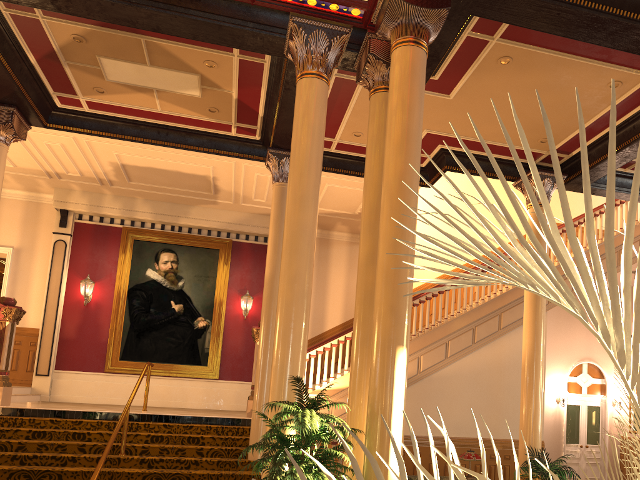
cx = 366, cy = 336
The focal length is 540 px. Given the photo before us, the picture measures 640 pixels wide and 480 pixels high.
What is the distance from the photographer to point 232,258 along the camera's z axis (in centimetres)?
1343

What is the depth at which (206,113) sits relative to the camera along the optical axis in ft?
27.5

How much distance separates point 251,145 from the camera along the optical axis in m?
9.19

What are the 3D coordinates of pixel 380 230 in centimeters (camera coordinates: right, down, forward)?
(16, -99, 507)

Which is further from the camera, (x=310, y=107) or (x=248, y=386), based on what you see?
(x=248, y=386)

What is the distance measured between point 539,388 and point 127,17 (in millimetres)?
7498

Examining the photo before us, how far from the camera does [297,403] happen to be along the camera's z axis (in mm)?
4913

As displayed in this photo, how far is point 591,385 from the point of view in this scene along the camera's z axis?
629 inches

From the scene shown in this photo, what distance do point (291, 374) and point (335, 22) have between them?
3720 mm

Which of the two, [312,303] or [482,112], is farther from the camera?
[312,303]

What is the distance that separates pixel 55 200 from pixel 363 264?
9748 millimetres

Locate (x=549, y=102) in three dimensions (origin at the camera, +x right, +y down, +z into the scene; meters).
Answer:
(2.55, -3.26, 7.57)

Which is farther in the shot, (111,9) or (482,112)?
(482,112)

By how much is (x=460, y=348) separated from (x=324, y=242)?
17.4ft

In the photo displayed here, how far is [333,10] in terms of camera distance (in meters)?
5.97

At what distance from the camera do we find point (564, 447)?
15364 millimetres

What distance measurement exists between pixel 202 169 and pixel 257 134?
2.37m

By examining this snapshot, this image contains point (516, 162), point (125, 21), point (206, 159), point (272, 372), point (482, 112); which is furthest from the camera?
point (206, 159)

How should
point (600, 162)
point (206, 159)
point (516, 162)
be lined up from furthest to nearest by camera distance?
point (206, 159)
point (600, 162)
point (516, 162)

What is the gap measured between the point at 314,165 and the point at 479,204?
10686 millimetres

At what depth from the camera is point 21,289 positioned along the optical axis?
1245 cm

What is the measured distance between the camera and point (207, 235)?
13.4 m

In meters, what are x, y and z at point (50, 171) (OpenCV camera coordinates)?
(-6.56, -3.45, 11.34)
